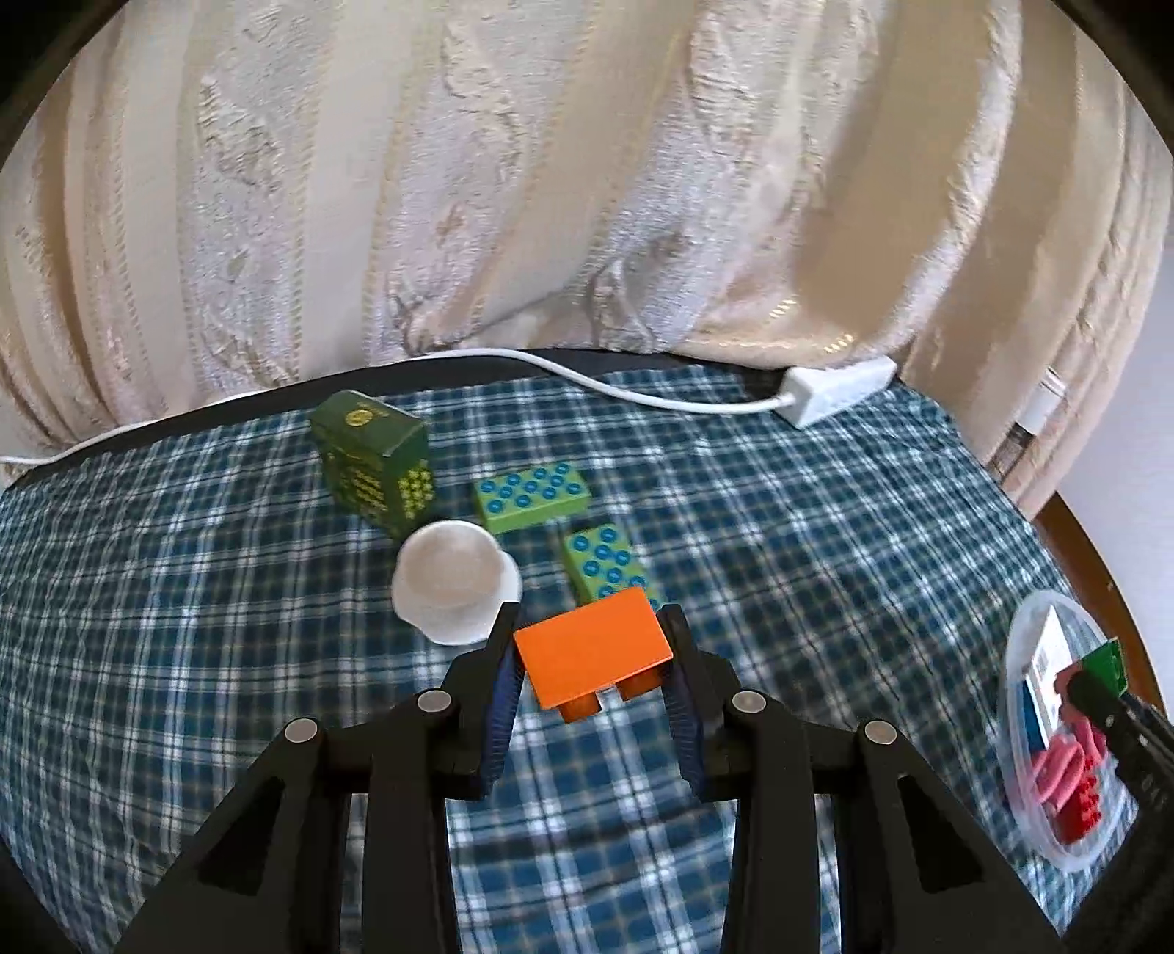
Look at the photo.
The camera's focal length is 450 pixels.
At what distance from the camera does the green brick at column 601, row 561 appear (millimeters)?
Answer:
approximately 222 millimeters
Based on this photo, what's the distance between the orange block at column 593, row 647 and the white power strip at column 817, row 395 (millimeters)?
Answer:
approximately 313 millimeters
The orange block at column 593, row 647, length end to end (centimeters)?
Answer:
approximately 3 centimeters
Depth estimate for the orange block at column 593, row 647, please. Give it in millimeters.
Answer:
approximately 96 millimeters
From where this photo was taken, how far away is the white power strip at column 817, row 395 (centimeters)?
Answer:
approximately 32 centimeters
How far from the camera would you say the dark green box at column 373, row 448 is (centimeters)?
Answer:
approximately 19 centimeters
